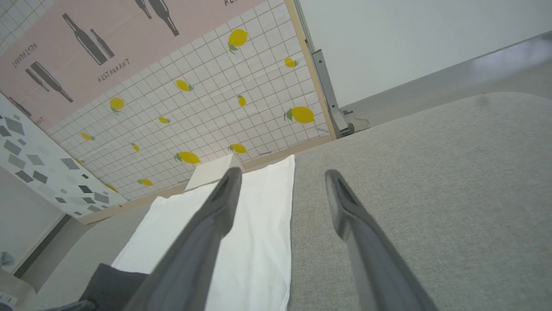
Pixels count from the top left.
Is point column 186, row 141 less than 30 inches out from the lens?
No
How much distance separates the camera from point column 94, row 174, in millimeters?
1159 millimeters
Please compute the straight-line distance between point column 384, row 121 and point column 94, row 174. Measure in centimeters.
153.5 centimeters
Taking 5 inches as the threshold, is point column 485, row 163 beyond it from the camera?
Yes
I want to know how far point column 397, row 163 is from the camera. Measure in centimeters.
29.3 centimeters
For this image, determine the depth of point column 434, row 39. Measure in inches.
33.0 inches
